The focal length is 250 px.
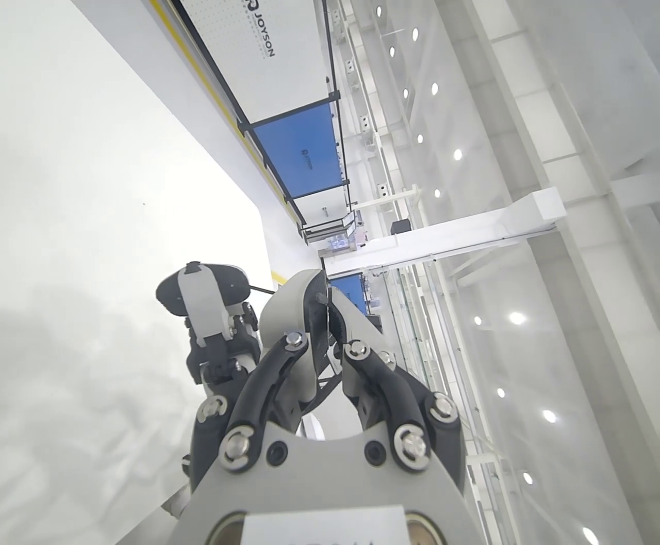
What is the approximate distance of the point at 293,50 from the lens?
1727 millimetres

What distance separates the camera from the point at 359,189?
17.695 feet

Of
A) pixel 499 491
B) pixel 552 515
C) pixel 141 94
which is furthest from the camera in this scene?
pixel 499 491

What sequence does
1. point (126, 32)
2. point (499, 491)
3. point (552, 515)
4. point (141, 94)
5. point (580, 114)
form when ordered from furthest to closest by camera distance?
point (499, 491)
point (552, 515)
point (580, 114)
point (126, 32)
point (141, 94)

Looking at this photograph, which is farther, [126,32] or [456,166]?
[456,166]

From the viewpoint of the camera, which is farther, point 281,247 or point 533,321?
point 533,321

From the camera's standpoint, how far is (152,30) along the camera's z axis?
1.269 m

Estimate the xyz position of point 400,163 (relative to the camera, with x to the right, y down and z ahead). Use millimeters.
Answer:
(1718, -2903, 5385)

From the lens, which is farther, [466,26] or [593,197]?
[466,26]

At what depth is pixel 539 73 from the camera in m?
2.683

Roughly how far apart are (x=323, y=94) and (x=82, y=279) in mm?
2499

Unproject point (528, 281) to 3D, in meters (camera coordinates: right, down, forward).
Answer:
(2.866, -0.109, 3.267)

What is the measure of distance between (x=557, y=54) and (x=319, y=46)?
278.2 cm

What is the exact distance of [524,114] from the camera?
2.713 m

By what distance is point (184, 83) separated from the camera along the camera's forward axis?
4.853ft

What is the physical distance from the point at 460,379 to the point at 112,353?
5915 millimetres

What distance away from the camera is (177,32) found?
1.483 meters

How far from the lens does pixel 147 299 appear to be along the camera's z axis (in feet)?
0.967

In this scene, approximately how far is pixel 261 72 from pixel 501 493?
6976 millimetres

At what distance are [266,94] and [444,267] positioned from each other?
4.697 metres

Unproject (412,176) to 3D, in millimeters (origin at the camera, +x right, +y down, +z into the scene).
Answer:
(1968, -2563, 5282)

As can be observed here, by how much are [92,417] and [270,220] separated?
100.80 inches

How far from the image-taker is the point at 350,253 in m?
4.189
